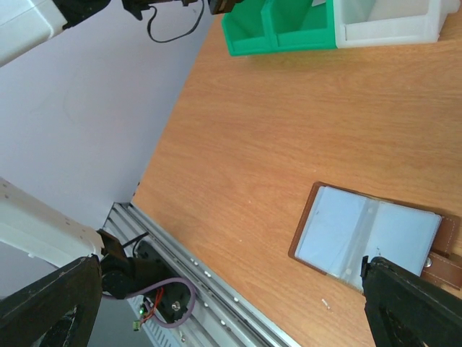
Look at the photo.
| finger-to-brown card holder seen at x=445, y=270 gap | 25 centimetres |
